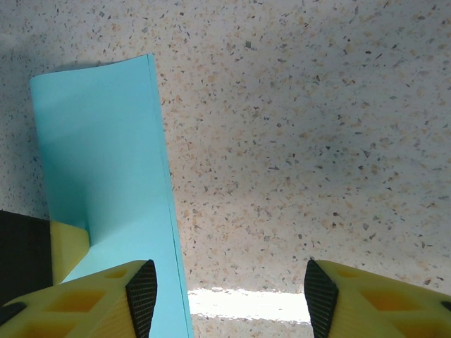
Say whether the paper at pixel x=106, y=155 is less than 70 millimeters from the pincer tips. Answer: No
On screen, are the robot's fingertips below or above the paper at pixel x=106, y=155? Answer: Below
